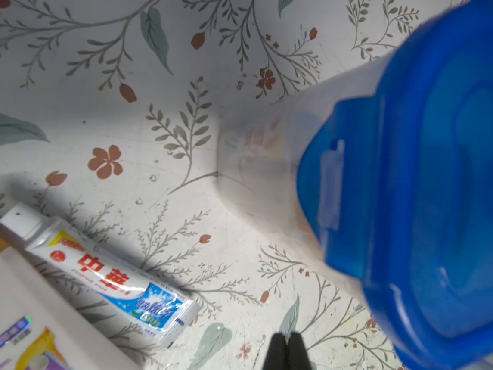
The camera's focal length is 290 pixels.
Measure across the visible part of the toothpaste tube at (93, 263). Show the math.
True span ≈ 10.4 cm
Edge pixels: (13, 207), (184, 326)
Span in the image = √((184 - 13)² + (326 - 207)²) = 208 px
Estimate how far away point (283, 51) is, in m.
0.200
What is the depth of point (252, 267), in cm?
20.1
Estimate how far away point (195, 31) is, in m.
0.171
